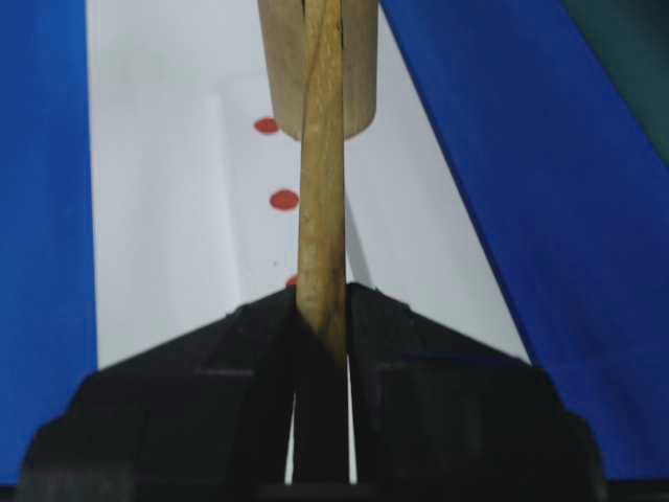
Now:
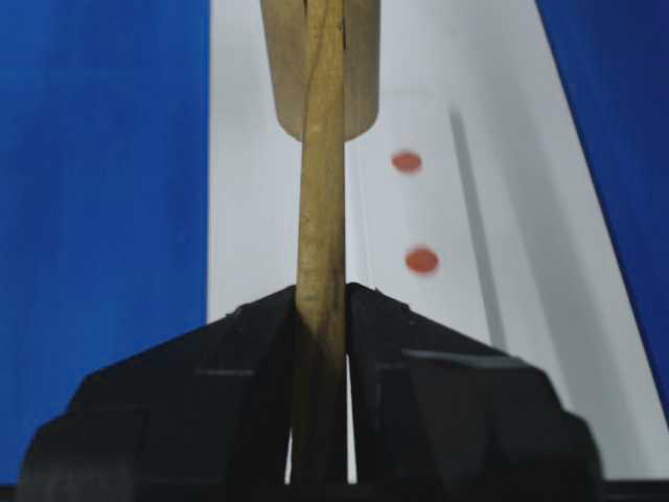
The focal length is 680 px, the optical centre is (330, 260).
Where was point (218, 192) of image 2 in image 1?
[108, 169]
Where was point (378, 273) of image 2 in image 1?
[253, 217]
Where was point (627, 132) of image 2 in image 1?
[461, 91]
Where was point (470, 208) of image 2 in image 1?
hidden
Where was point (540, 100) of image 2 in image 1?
[387, 73]
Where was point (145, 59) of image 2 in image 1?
[36, 68]
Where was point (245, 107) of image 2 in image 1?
[129, 99]
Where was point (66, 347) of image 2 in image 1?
out of view
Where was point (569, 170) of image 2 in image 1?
[413, 124]
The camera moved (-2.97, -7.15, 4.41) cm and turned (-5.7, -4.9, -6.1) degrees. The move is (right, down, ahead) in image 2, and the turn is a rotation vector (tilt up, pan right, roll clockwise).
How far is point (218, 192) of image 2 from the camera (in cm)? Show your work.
Match in image 1: (108, 169)
Lens distortion: small
With the camera's turn undone = (108, 169) rotated by (5.7, 4.9, 6.1) degrees = (181, 82)
Disparity in y = 82 − 192 = -110 px
Pixels from centre = 82 − 260 = -178 px
Depth = (focal length × move down − pixels from centre × move ahead) ÷ disparity = (680 × (-7.15) − (-178) × 4.41) ÷ (-110) = (-4862 − (-784.98)) ÷ (-110) = -4077.02 ÷ (-110) = 37.1 cm
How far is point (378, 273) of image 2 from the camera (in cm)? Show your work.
Match in image 1: (253, 217)
Lens distortion: small
With the camera's turn undone = (253, 217) rotated by (5.7, 4.9, 6.1) degrees = (319, 144)
Disparity in y = 144 − 273 = -129 px
Pixels from centre = 144 − 260 = -116 px
Depth = (focal length × move down − pixels from centre × move ahead) ÷ disparity = (680 × (-7.15) − (-116) × 4.41) ÷ (-129) = (-4862 − (-511.56)) ÷ (-129) = -4350.44 ÷ (-129) = 33.7 cm
